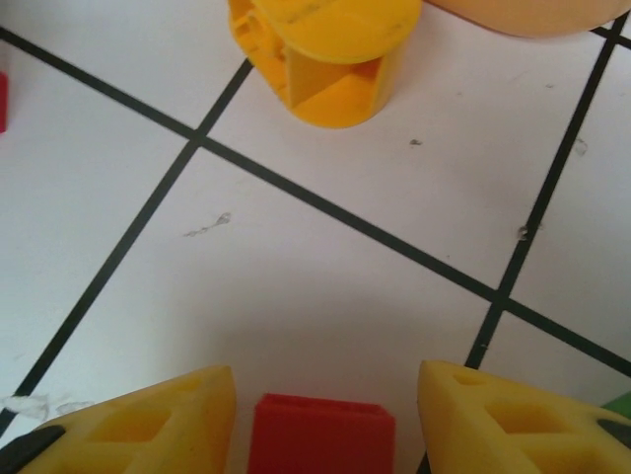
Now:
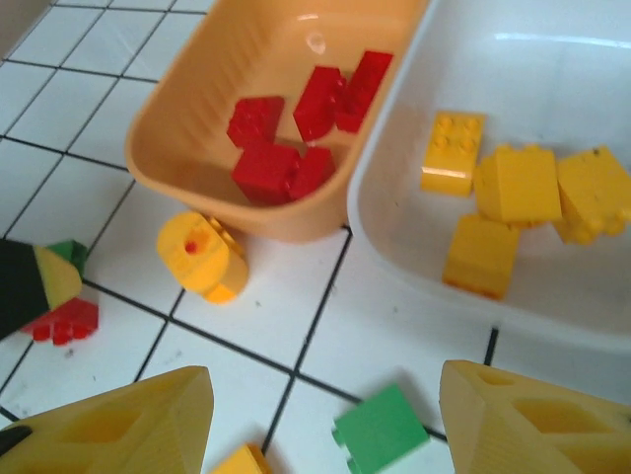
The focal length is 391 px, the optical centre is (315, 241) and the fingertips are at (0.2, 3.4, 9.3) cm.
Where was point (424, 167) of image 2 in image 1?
out of view
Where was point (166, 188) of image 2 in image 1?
out of view
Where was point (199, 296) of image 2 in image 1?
[278, 101]
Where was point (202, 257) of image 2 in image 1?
out of view
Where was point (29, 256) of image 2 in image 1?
out of view
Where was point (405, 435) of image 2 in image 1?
out of view
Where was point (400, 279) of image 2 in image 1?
out of view
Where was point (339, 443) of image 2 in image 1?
out of view
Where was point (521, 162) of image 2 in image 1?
out of view
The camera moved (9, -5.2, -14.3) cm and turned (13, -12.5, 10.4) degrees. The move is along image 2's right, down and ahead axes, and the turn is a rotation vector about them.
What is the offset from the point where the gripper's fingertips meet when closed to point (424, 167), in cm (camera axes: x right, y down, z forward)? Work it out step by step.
Same point in image 1: out of view, so can't triangulate
Depth by eye: about 24.8 cm
Right of the camera = (x - centre x) * depth / focal length = (424 - 315) * 24.8 / 391 = 6.9 cm
Down from the camera = (y - centre y) * depth / focal length = (167 - 241) * 24.8 / 391 = -4.7 cm
From the fingertips = (right, down, depth) - fingertips = (6.9, -4.7, 24.8) - (0.2, 3.4, 9.3) = (6.7, -8.1, 15.5) cm
Between the fingers? no
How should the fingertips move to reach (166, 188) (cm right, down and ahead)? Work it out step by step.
Same point in image 1: out of view, so can't triangulate
Depth by eye: about 23.1 cm
Right of the camera = (x - centre x) * depth / focal length = (166 - 315) * 23.1 / 391 = -8.8 cm
Down from the camera = (y - centre y) * depth / focal length = (188 - 241) * 23.1 / 391 = -3.1 cm
From the fingertips = (right, down, depth) - fingertips = (-8.8, -3.1, 23.1) - (0.2, 3.4, 9.3) = (-9.0, -6.5, 13.8) cm
Between the fingers? no
